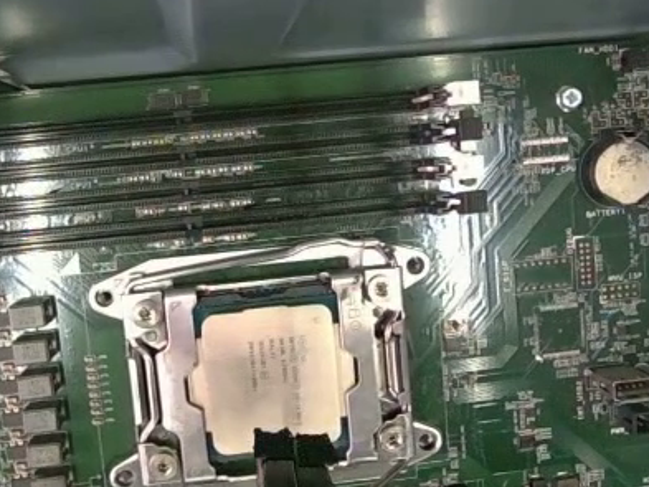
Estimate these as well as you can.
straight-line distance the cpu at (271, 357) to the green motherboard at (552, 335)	0.092m.
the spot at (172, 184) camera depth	0.191m.
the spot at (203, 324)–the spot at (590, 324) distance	0.124m.
